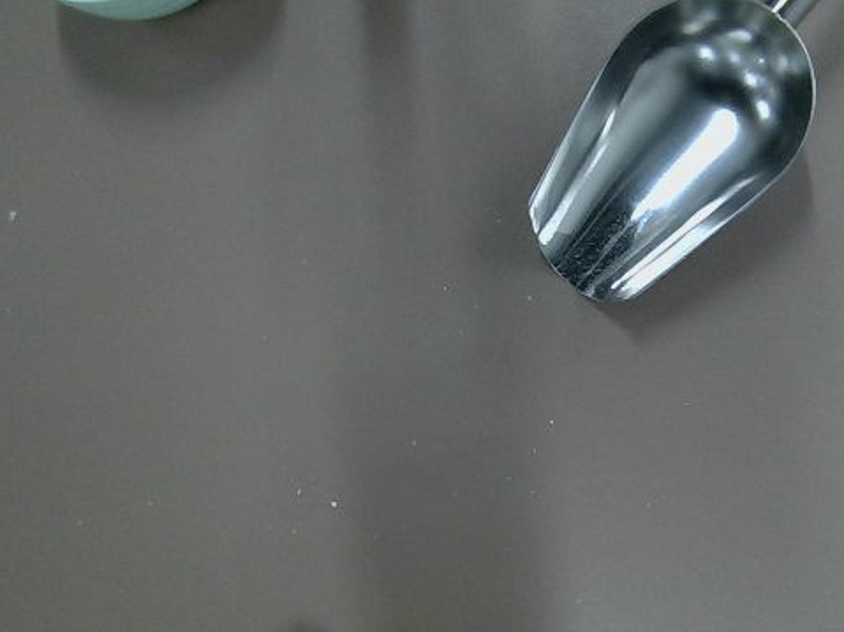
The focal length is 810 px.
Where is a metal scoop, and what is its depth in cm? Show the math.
Pixel: (689, 124)
Opposite edges: (622, 44), (778, 176)
Apparent size = √((778 − 622)² + (176 − 44)²) = 204 px
Actual size ≈ 9.6 cm
Distance from the camera = focal length × actual size / apparent size = 810 × 9.6 / 204 = 38.1 cm
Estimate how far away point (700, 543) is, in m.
0.392
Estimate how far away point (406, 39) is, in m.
0.434
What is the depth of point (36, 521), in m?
0.437
